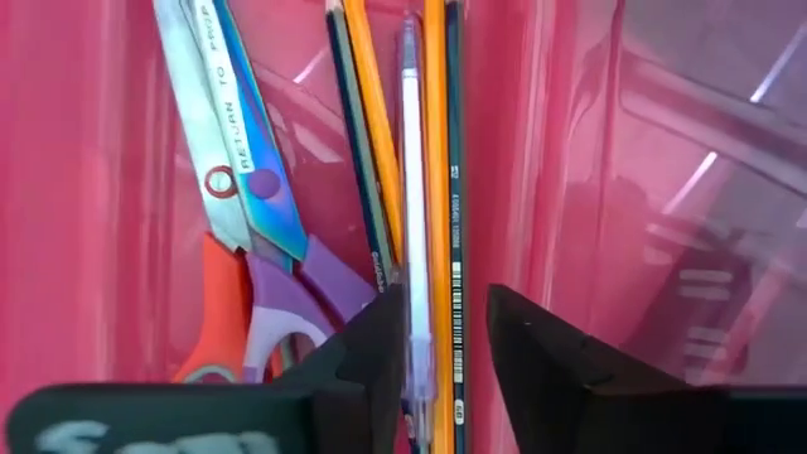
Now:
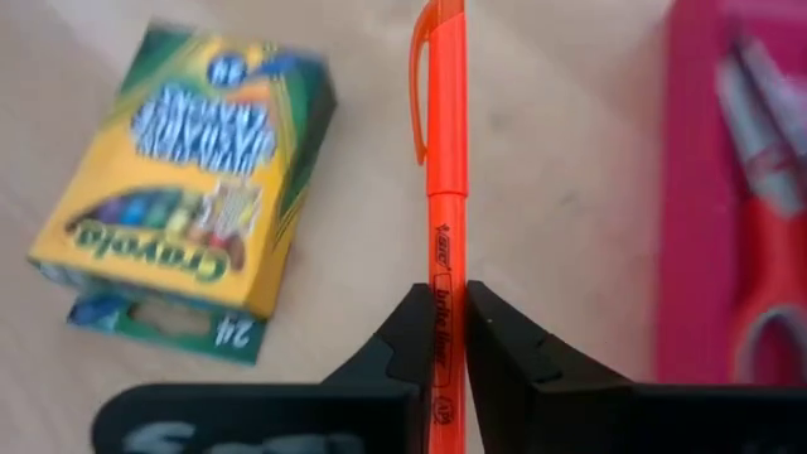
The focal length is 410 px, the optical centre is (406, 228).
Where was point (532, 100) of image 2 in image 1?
out of view
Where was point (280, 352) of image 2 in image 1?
out of view
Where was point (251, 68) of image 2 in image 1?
out of view
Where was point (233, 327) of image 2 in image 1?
out of view
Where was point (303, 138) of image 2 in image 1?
out of view
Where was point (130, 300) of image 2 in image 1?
out of view
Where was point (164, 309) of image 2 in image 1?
out of view
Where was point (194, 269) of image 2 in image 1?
out of view
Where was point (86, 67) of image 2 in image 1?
out of view
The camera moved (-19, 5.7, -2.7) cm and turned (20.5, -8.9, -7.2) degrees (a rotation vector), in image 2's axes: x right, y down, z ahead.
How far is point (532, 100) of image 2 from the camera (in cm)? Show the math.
Same point in image 1: out of view, so can't triangulate
Estimated depth ≈ 18.6 cm
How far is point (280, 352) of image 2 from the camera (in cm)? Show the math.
Same point in image 1: out of view, so can't triangulate
Estimated depth ≈ 15.1 cm
